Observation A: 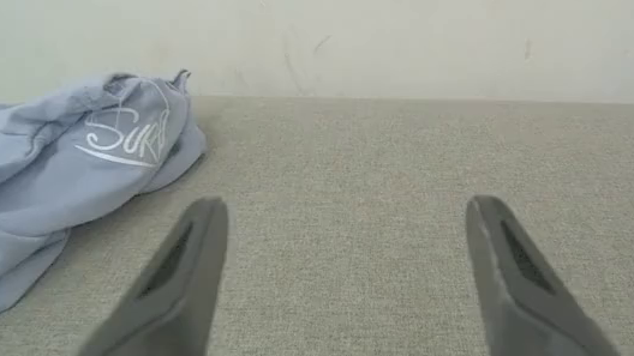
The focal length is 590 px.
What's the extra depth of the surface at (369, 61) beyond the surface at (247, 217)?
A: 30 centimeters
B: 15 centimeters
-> A
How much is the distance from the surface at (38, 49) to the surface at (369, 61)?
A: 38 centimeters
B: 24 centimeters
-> A
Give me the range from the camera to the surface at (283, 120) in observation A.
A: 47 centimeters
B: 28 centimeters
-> A
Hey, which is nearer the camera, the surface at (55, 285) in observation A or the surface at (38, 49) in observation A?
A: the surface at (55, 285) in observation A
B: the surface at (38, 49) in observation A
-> A
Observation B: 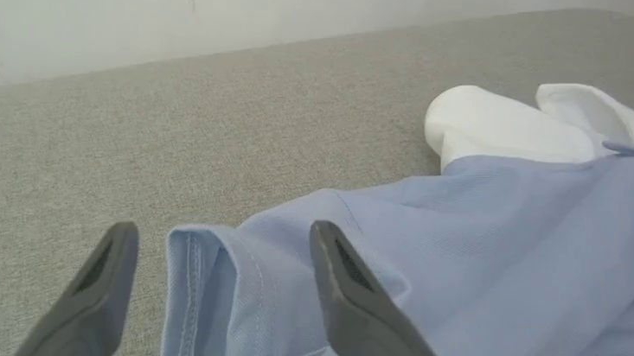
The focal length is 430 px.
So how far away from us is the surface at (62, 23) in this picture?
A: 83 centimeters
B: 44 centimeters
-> B
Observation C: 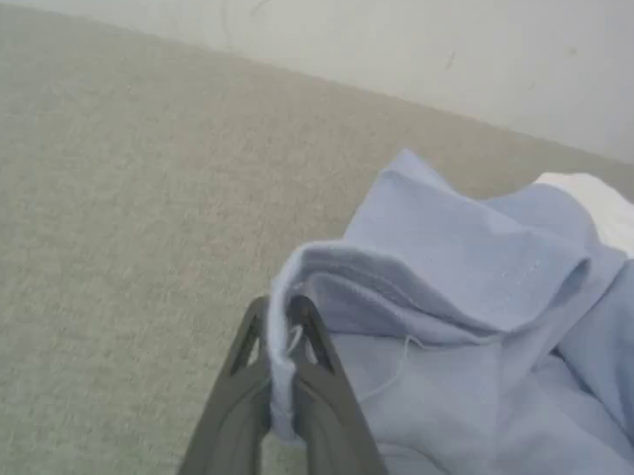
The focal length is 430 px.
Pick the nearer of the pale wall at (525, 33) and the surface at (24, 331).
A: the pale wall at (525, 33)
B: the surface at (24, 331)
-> B
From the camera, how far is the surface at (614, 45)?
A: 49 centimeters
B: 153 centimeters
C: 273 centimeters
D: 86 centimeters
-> A
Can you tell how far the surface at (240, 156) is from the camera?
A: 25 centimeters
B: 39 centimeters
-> A
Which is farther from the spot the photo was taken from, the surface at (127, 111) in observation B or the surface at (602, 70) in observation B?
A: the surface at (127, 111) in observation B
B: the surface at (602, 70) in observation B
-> B
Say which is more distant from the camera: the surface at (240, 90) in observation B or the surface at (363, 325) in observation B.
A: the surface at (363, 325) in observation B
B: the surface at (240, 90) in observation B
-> B
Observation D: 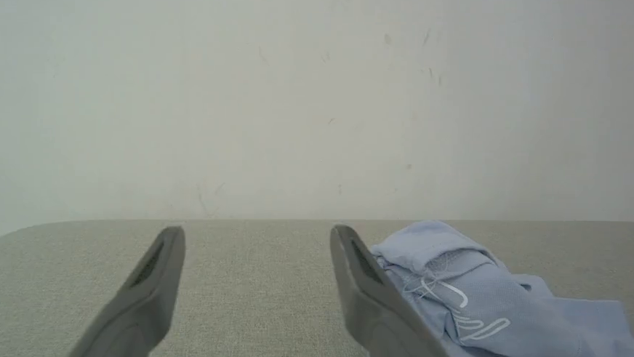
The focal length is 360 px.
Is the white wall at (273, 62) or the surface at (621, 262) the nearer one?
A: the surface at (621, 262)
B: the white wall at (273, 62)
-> A
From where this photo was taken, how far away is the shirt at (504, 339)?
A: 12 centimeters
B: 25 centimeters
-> B
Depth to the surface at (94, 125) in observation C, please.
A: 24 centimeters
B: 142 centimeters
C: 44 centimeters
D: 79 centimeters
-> A
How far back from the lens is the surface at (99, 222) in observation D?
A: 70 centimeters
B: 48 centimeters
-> B
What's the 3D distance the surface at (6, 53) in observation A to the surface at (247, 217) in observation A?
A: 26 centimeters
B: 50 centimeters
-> B
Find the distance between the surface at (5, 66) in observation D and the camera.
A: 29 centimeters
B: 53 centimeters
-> B
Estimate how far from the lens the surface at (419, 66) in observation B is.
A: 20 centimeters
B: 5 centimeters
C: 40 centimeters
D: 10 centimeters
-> C
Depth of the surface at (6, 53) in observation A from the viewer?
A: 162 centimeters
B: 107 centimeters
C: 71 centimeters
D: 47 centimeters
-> C
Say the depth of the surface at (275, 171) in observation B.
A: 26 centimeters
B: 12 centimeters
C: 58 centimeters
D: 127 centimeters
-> A
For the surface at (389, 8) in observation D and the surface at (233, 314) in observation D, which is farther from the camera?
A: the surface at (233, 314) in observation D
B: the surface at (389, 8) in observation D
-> B
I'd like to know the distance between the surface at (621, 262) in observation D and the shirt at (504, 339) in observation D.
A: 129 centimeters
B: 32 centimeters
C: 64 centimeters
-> B
